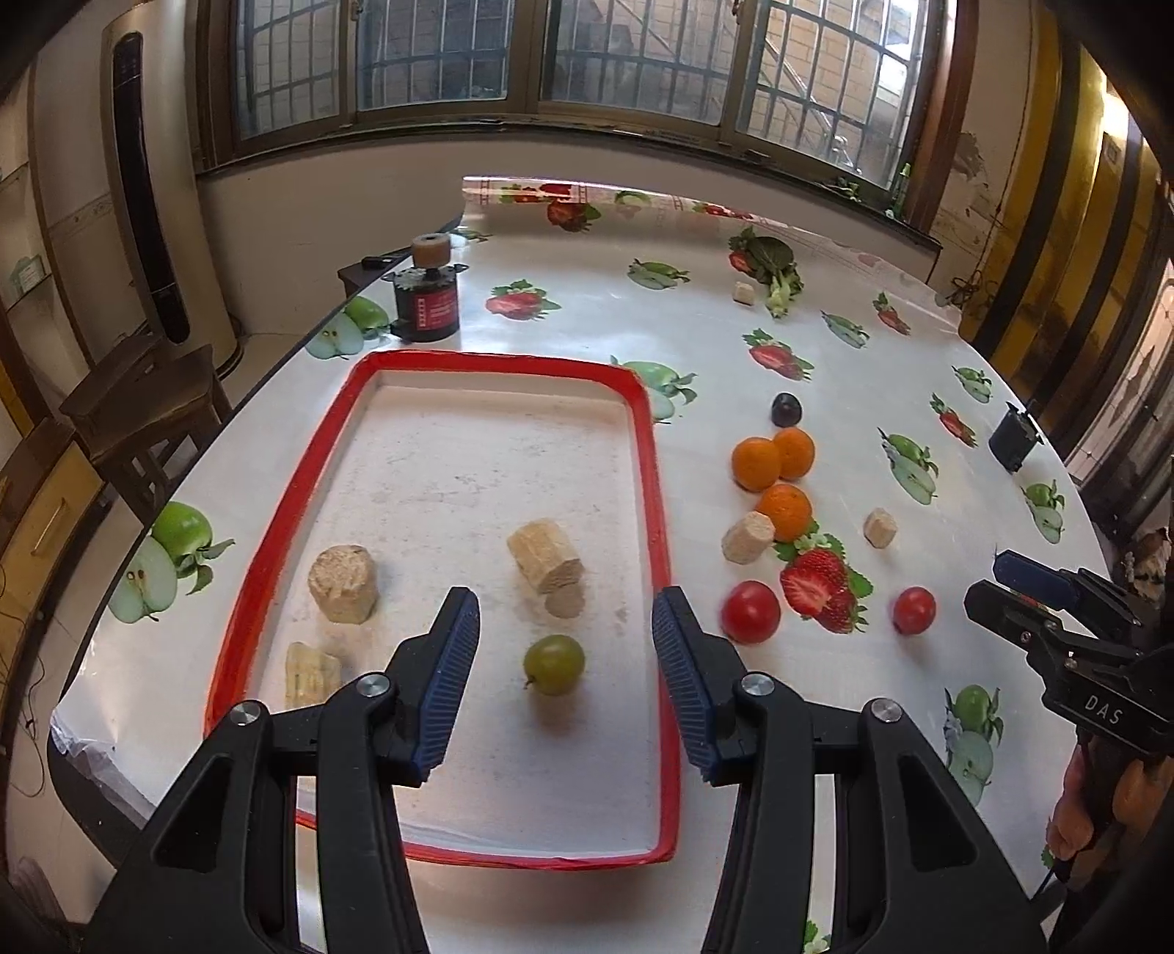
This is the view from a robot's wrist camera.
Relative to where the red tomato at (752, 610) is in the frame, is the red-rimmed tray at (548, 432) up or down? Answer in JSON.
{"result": "up"}
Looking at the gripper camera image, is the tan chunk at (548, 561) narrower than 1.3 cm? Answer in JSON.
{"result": false}
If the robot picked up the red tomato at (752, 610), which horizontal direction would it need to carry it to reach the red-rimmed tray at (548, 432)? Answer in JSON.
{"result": "left"}
